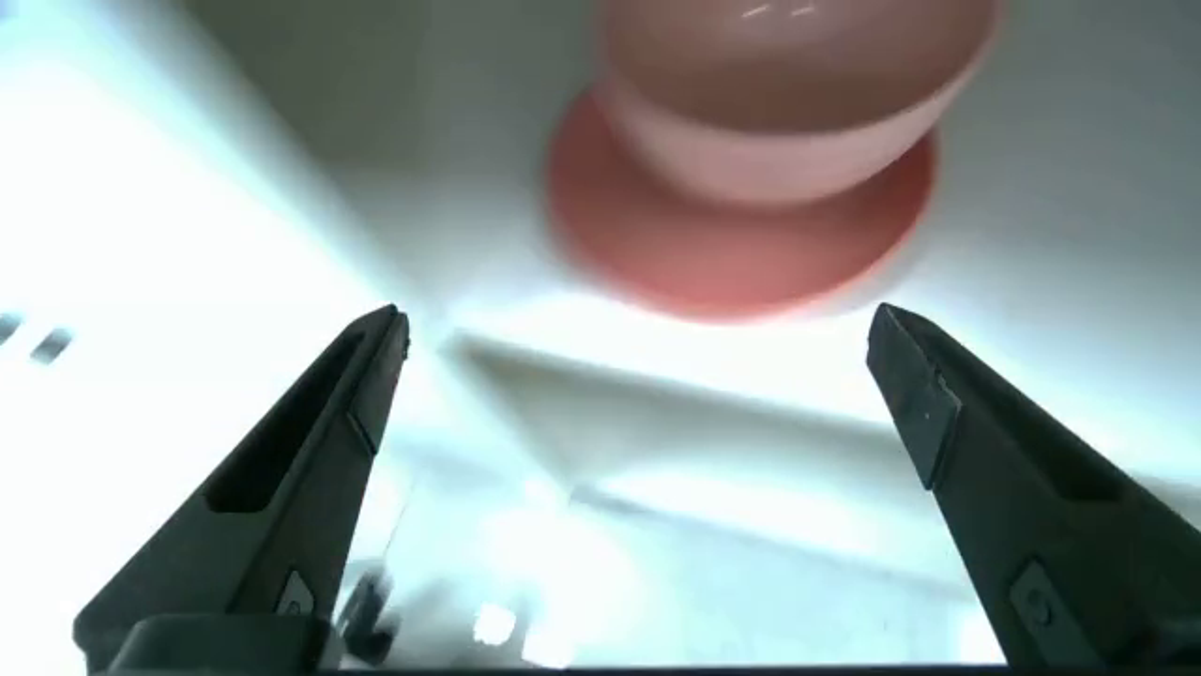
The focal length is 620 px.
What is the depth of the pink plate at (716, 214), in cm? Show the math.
Physical span ≈ 15.3 cm
Edge pixels: (548, 194), (904, 238)
Apparent span = √((904 - 548)² + (238 - 194)²) = 359 px
Distance = focal length · physical span / apparent span = 620 · 15.3 / 359 = 26.4 cm
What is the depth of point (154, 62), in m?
0.146
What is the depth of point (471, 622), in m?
0.617
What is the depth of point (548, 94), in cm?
32.6
